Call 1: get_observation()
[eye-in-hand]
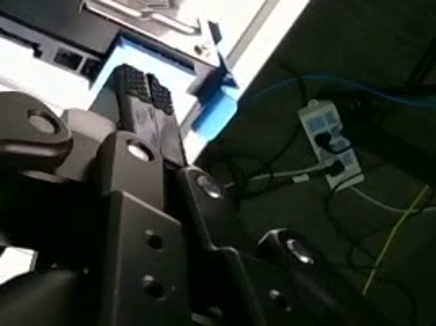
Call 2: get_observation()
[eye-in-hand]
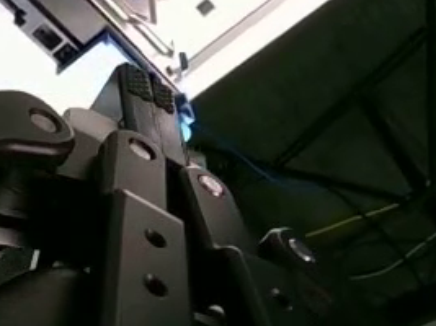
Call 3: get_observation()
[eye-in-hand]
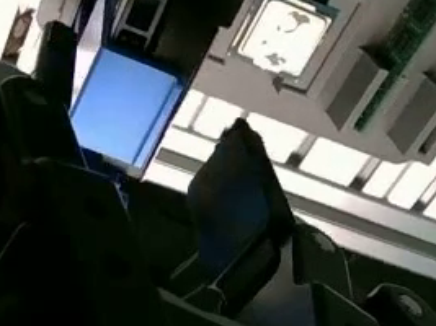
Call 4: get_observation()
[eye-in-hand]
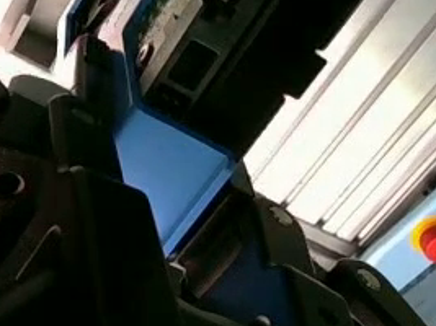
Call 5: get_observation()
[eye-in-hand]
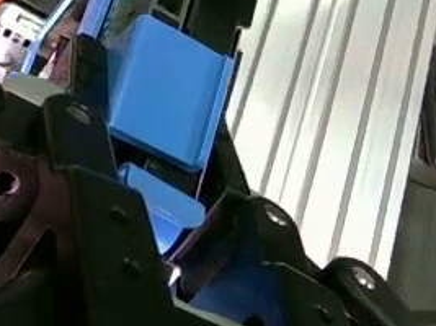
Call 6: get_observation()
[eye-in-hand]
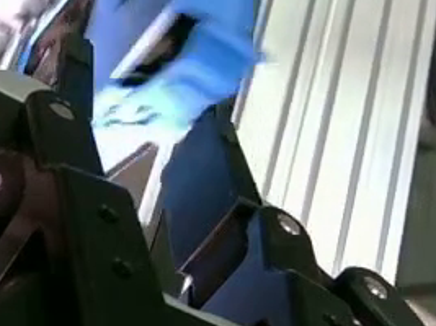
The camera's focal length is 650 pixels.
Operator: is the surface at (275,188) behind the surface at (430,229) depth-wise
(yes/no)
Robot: No
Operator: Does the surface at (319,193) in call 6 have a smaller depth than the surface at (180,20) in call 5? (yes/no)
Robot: No
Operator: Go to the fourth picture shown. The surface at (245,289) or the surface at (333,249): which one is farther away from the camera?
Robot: surface at (333,249)
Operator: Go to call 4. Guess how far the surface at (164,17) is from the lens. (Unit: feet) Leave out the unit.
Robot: 0.5
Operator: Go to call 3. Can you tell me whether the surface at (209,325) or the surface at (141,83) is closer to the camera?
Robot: surface at (209,325)
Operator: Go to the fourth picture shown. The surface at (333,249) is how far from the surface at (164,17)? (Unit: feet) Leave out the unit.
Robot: 1.6
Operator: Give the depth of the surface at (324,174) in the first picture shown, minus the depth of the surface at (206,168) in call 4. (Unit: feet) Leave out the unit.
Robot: 4.5
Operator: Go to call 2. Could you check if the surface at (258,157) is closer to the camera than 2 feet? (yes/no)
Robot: No
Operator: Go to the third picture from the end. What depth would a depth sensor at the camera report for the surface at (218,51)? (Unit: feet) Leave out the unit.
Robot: 0.4
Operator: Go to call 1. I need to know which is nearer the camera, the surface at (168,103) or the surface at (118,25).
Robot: surface at (168,103)
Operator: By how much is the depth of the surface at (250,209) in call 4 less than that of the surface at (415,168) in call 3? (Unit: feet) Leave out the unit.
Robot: 0.8
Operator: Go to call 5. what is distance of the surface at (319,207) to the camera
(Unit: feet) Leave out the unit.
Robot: 1.9
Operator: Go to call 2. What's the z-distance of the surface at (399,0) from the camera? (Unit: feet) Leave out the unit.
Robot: 4.2
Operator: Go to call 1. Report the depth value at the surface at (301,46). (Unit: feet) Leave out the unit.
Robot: 4.3
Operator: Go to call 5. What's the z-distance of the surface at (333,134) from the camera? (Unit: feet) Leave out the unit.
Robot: 1.9
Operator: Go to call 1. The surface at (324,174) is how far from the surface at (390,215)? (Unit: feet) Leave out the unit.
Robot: 0.7
